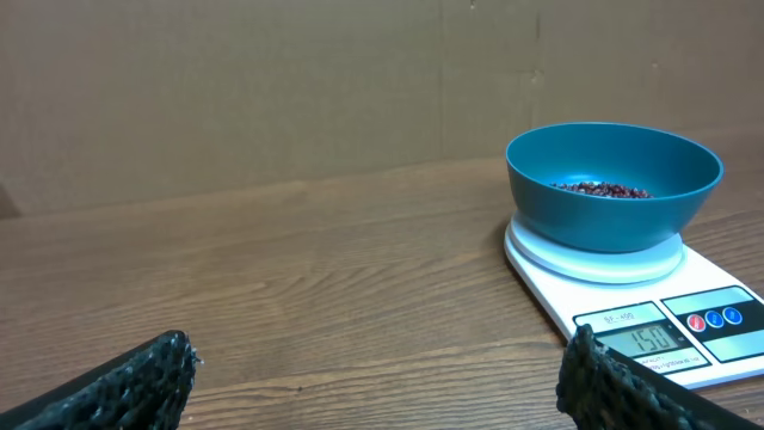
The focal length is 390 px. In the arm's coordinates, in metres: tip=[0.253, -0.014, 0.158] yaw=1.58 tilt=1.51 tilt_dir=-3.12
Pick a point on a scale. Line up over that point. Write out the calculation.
Scale: pixel (621, 287)
Where the gripper would land: below the image
Offset right in the image ~ 0.180 m
Offset up in the image ~ 0.176 m
Image right, in the arm's axes = (cos(yaw), sin(yaw)) = (cos(1.58), sin(1.58)) = (-0.009, 1.000)
Image up, in the arm's axes = (-sin(yaw), cos(yaw)) = (-1.000, -0.009)
Move = offset right * image right + offset up * image up = 0.180 * (-0.009, 1.000) + 0.176 * (-1.000, -0.009) = (-0.178, 0.178) m
Goal = tip + move = (0.253, -0.014) + (-0.178, 0.178) = (0.075, 0.164) m
Length of the move = sqrt((-0.178)**2 + 0.178**2) = 0.252 m
Already lined up (within 0.02 m)? 0.252 >= 0.02, so no
